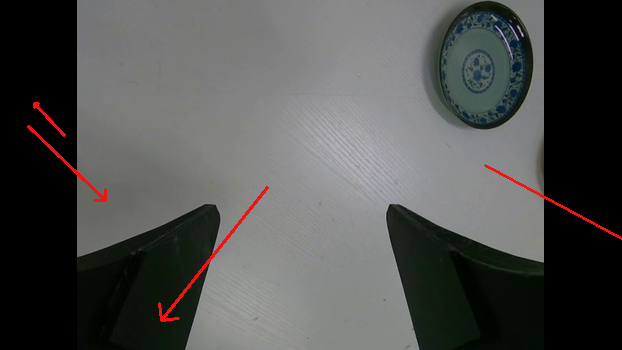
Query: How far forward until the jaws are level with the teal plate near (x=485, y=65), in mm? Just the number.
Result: 258
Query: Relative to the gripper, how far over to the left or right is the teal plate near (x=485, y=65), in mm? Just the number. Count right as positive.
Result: 229
